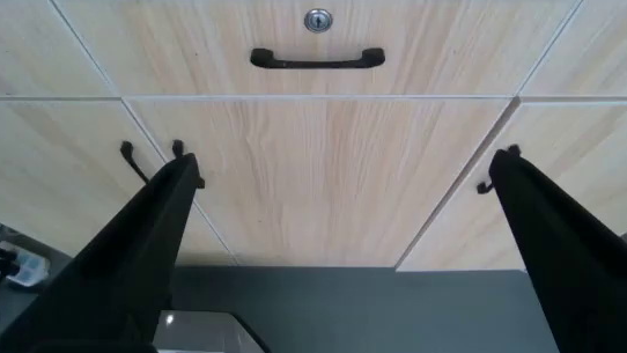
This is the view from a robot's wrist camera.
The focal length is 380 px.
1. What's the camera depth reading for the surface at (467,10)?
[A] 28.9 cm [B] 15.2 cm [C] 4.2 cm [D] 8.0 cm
A
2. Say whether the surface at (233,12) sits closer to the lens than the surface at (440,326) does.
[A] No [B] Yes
B
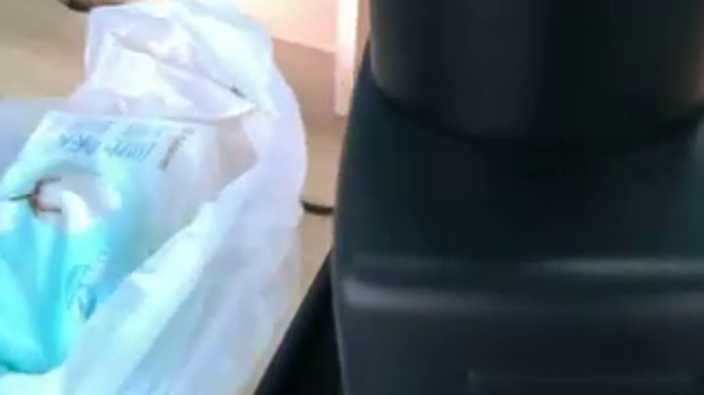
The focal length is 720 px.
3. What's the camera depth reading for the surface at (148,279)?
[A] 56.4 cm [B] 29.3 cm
B
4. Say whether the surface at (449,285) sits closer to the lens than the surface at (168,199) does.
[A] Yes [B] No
A
